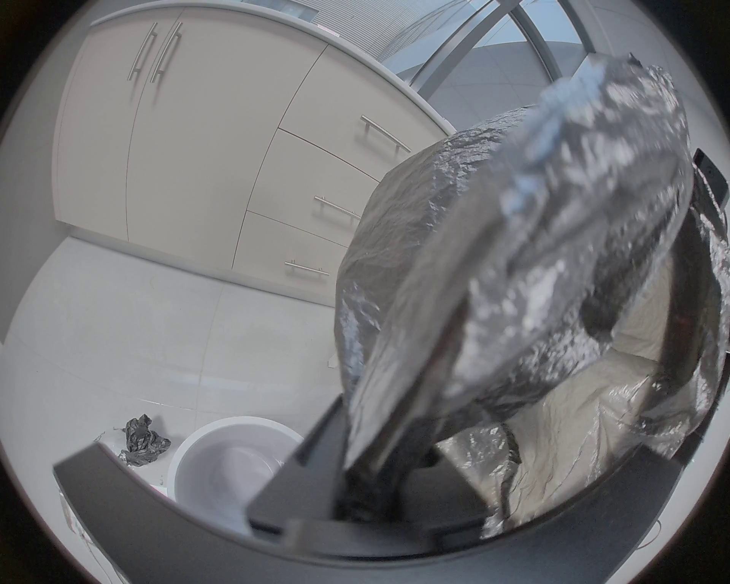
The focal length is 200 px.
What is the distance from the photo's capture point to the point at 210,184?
373 millimetres

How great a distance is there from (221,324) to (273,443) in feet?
1.39

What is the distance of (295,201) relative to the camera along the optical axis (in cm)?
47.7

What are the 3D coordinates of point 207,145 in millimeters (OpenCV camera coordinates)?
(-359, -336, 306)

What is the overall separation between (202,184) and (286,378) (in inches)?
23.15

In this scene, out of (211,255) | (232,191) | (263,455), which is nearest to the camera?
(263,455)

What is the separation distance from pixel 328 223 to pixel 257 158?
0.26 m

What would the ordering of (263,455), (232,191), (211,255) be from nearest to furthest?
1. (263,455)
2. (232,191)
3. (211,255)

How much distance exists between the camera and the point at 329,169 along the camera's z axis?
0.44 metres

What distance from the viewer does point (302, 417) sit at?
489 millimetres

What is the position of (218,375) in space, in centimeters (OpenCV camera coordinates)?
(-39.5, 22.8, 43.3)

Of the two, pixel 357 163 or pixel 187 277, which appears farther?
pixel 187 277

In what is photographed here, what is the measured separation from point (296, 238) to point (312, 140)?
0.28 m

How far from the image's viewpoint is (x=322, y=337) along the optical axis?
747 mm

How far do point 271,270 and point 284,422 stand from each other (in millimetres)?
465

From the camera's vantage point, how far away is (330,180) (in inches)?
18.10

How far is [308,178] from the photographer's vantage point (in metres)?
0.44

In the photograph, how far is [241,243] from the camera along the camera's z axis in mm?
515

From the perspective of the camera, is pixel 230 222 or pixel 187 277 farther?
pixel 187 277

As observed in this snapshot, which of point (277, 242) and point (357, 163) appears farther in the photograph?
point (277, 242)

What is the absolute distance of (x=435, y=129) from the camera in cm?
40.6

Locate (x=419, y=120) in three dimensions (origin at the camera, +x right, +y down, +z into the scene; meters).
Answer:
(0.139, -0.430, 0.385)

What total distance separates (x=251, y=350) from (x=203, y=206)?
0.44 metres
